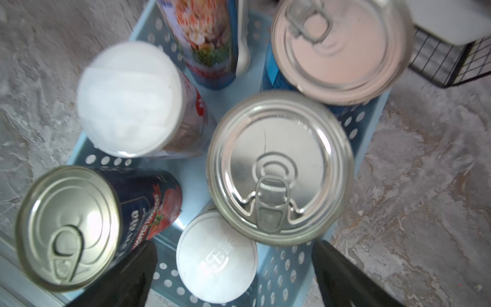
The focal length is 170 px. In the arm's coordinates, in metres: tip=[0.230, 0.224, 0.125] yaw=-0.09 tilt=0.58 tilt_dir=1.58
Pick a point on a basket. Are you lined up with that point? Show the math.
Basket: pixel (280, 286)
Going straight down, the gripper lands at: (243, 206)
Offset right in the image ≈ 0.034 m
Offset up in the image ≈ -0.051 m
Image right, in the arm's axes = (cos(yaw), sin(yaw)) = (cos(-0.09), sin(-0.09)) = (0.996, -0.090)
Image up, in the arm's axes = (-sin(yaw), cos(yaw)) = (0.090, 0.996)
Move = offset right · image right + offset up · image up = 0.034 · (0.996, -0.090) + (-0.051) · (0.090, 0.996) = (0.029, -0.054) m
New position = tip + move = (0.230, 0.224) + (0.029, -0.054) = (0.259, 0.170) m
Distance to move = √(0.029² + (-0.054)²) = 0.061 m
Lined up (within 0.02 m)? 0.061 ≥ 0.02, so no
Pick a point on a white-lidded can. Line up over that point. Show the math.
White-lidded can: pixel (144, 113)
Going straight down, the gripper lands at: (243, 206)
Offset right in the image ≈ -0.056 m
Offset up in the image ≈ 0.072 m
Image right, in the arm's axes = (cos(yaw), sin(yaw)) = (cos(-0.09), sin(-0.09)) = (0.996, -0.090)
Image up, in the arm's axes = (-sin(yaw), cos(yaw)) = (0.090, 0.996)
Move = offset right · image right + offset up · image up = -0.056 · (0.996, -0.090) + 0.072 · (0.090, 0.996) = (-0.049, 0.077) m
New position = tip + move = (0.230, 0.224) + (-0.049, 0.077) = (0.181, 0.301) m
Distance to move = √((-0.049)² + 0.077²) = 0.091 m
Lined up before moving (within 0.02 m)? 0.091 ≥ 0.02, so no
